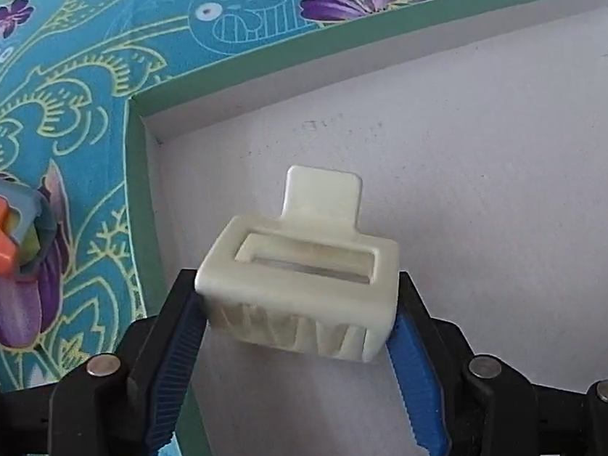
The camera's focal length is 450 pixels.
> To group a napkin with the floral cloth near x=17, y=82, which side of the photo, left or right, should it be placed on?
(a) right
(b) left
(b) left
> After spinning the image half a turn, is the floral cloth near x=17, y=82 on the left-hand side?
(a) yes
(b) no
(b) no
